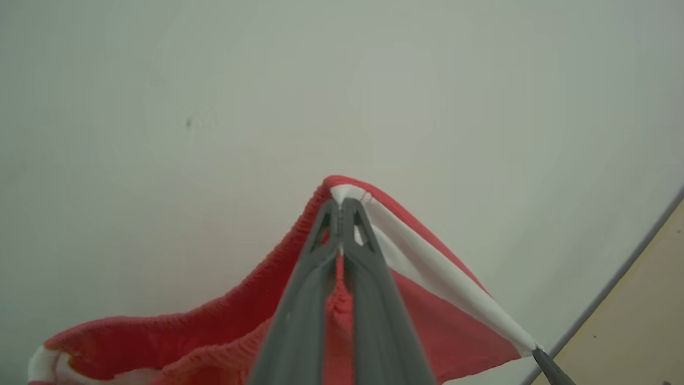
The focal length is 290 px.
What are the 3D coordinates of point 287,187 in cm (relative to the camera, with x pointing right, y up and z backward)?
(-6.7, 0.6, -36.3)

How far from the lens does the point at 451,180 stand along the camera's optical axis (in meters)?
0.429

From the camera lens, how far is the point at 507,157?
44.9cm

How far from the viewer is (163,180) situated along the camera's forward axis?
282 mm

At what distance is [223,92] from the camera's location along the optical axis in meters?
0.295

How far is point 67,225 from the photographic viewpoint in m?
0.253

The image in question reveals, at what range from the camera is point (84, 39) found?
223mm

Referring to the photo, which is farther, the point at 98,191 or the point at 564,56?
the point at 564,56

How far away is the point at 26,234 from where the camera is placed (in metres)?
0.238

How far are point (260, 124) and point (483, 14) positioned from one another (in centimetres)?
32.2

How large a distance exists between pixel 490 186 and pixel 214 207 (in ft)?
1.303

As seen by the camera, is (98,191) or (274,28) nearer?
(98,191)

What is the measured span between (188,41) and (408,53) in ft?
0.811

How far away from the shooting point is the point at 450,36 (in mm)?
374

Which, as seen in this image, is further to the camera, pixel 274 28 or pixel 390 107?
pixel 390 107

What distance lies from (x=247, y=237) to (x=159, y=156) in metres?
0.132

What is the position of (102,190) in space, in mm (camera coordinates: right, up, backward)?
(-223, 2, -260)

